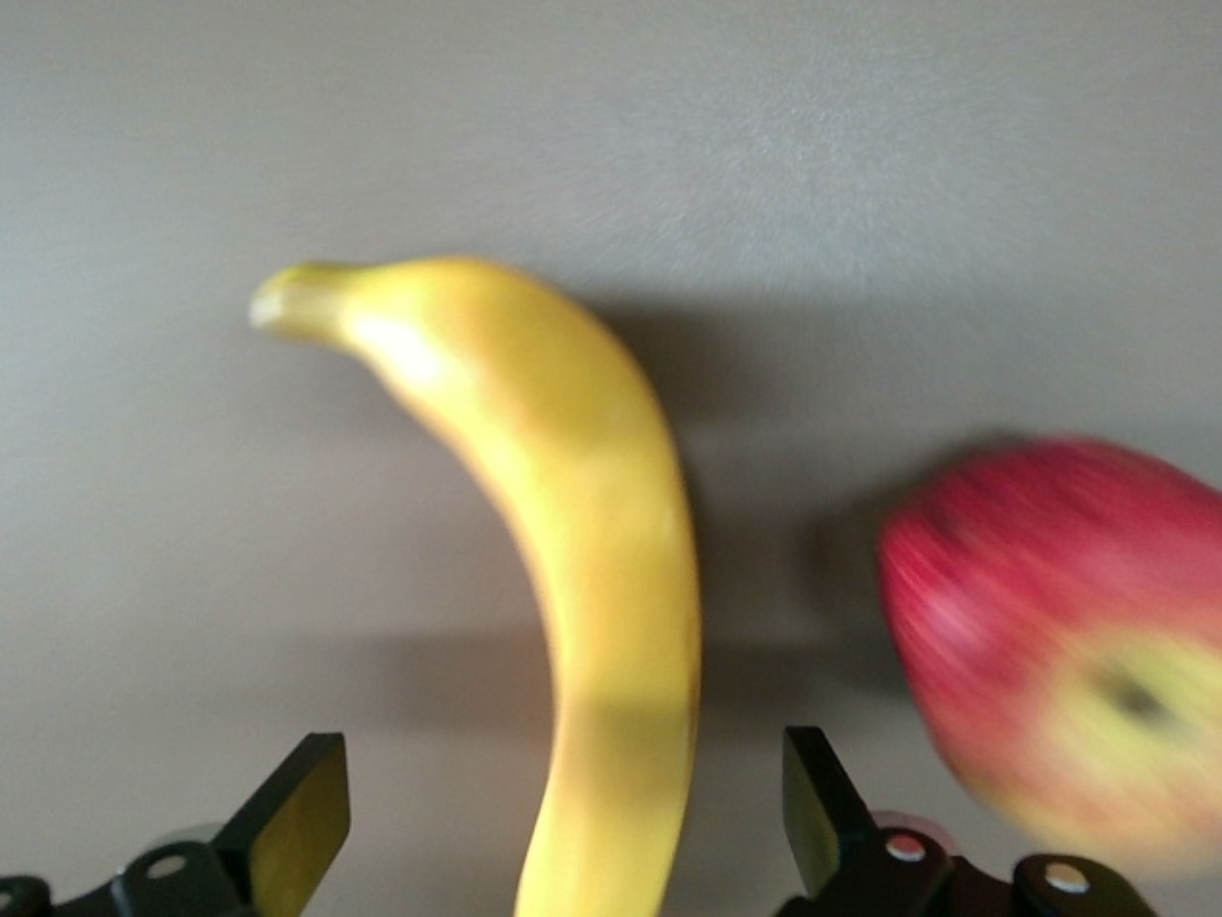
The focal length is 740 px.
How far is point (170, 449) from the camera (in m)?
0.181
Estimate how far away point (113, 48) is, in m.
0.160
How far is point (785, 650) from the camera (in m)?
0.178
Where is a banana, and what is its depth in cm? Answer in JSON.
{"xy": [573, 574], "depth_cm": 14.1}
